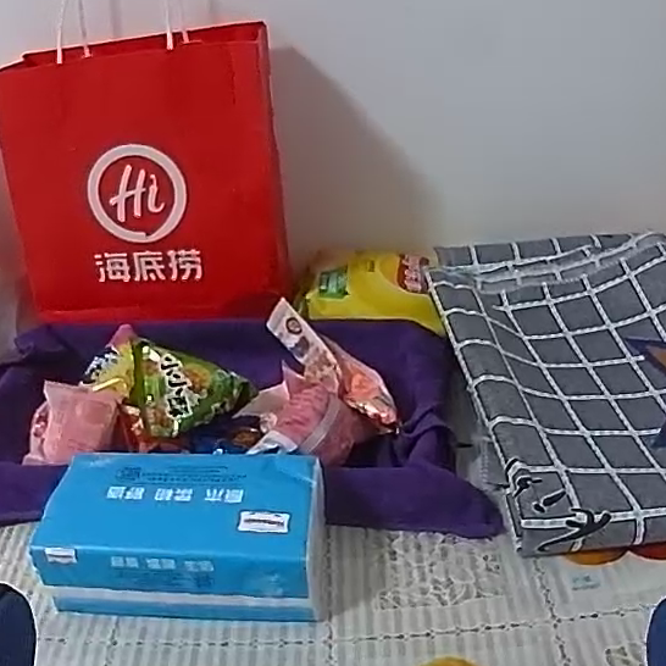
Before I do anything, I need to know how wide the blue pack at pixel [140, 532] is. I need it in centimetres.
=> 9 cm
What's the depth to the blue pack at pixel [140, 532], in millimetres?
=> 382 mm
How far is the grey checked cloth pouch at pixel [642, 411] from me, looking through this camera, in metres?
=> 0.52 m
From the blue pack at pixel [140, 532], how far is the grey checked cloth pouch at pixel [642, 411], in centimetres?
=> 36 cm
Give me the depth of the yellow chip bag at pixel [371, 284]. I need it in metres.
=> 0.66 m
